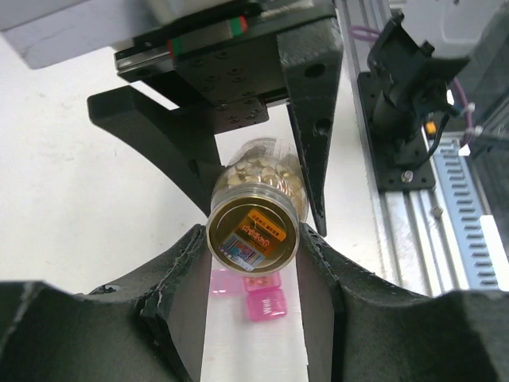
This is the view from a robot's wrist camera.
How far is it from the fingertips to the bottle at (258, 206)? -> Roughly 2.6 cm
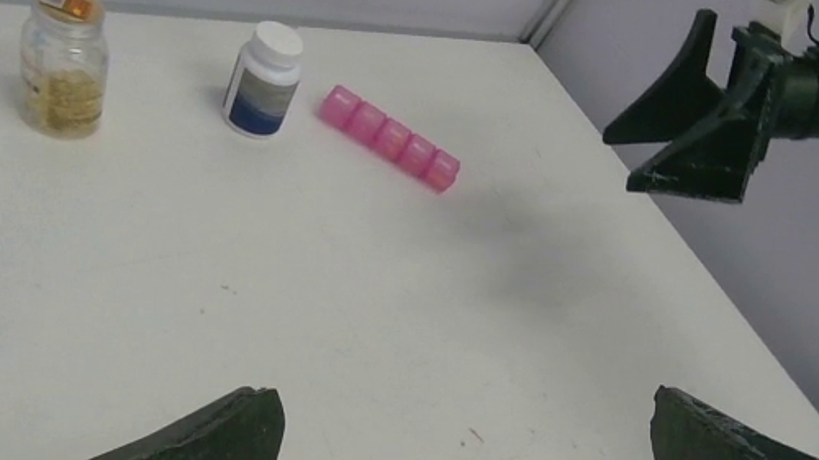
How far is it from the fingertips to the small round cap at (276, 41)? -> Roughly 44.4 cm
